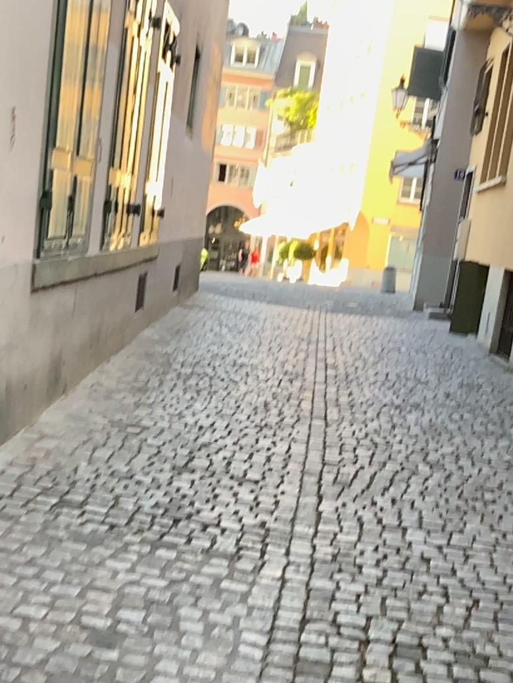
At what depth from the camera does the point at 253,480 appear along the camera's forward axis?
4.91 m

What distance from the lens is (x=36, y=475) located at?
450cm

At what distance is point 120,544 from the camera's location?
12.6 feet

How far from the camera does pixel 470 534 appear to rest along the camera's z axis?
442cm

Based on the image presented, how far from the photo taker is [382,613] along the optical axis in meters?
3.45
